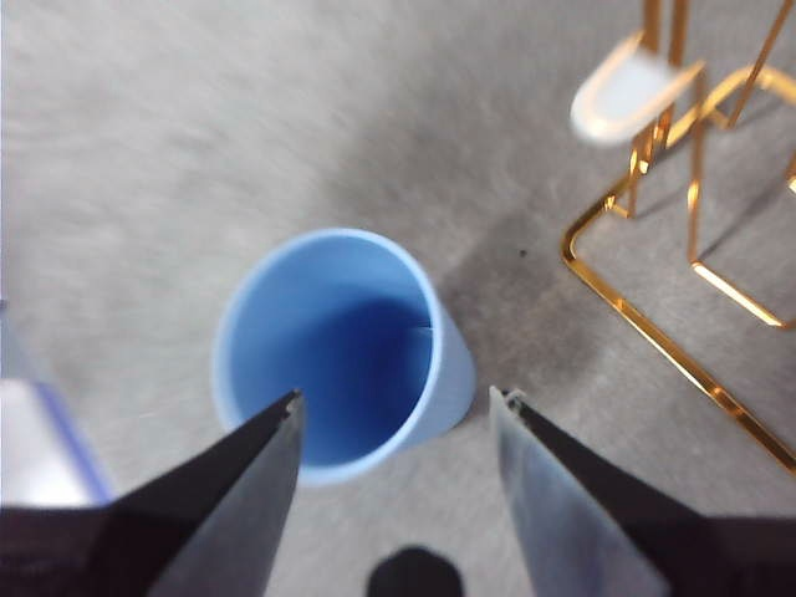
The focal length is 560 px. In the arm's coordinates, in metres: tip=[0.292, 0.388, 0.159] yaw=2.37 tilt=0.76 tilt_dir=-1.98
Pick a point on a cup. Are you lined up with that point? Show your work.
Cup: pixel (338, 317)
Where the gripper would land if it went straight down: (499, 445)
Offset right in the picture ≈ -0.059 m
Offset up in the picture ≈ 0.051 m
Picture right, in the arm's axes = (cos(yaw), sin(yaw)) = (cos(2.37), sin(2.37)) = (-0.717, 0.697)
Picture up, in the arm's axes = (-sin(yaw), cos(yaw)) = (-0.697, -0.717)
Move = offset right × picture right + offset up × picture up = -0.059 × (-0.717, 0.697) + 0.051 × (-0.697, -0.717) = (0.007, -0.078) m
New position = tip + move = (0.292, 0.388) + (0.007, -0.078) = (0.299, 0.310) m
Distance to move = √(0.007² + (-0.078)²) = 0.078 m
Lined up (within 0.02 m)? 0.078 ≥ 0.02, so no
